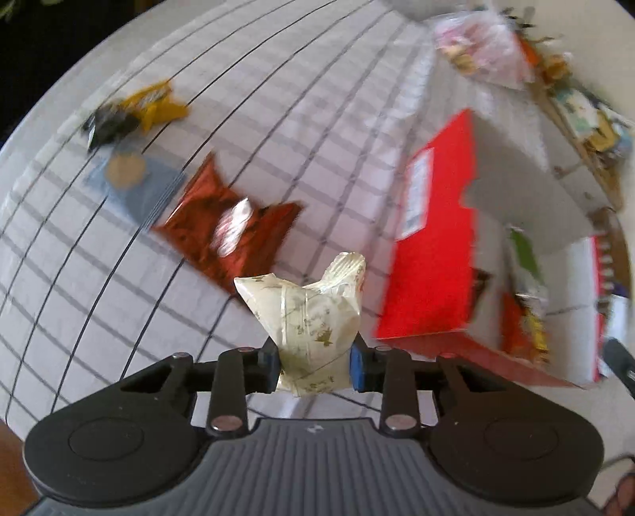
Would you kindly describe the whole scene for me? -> A black gripper holds a crumpled, patterned wrapper above a white surface marked with dark grid lines. Several shiny packets lie on the left, and an open red box with more packets inside sits on the right. Other items, including a clear plastic bag, are near the top right.
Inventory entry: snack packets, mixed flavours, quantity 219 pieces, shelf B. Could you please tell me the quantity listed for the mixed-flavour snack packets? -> The listed quantity is 219 pieces.
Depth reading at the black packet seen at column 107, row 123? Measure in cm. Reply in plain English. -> The black packet seen at column 107, row 123 sits about 18 cm away.
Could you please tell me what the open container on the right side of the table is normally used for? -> It is a box, normally used for holding and storing items.
